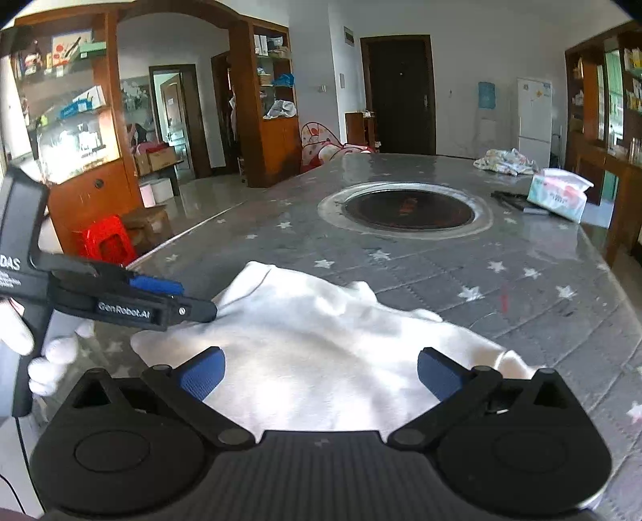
how far is the table near (409, 209) from the pastel tissue pack near (558, 192) in real life
Give it in meters. Leave out the unit.

0.301

Estimate how far from the lens the crumpled cream-white fabric garment near (321, 353) is. Give it in meters. Leave out the unit.

0.196

What is the depth value of the pastel tissue pack near (558, 192)? Give it in meters. Leave out the unit.

0.406

distance the point at (328, 390) and the red plastic stool near (104, 245)
Give it in meters. Leave out the unit.

1.878

Tell me how far into the scene the table near (409, 209) sits, measured from the camera. Give it in meters. Leave out the unit.

0.500

Can you estimate how far the crumpled cream-white fabric garment near (321, 353) is from the point at (248, 187)? Give it in meters. Leave out the unit.

3.647

Could you estimate how far the point at (373, 426) is from the camera? Give it in meters. Leave out the unit.

0.142

Calculate the distance from the point at (373, 426) to the point at (93, 125). Give it in meters. Leave out the unit.

2.433

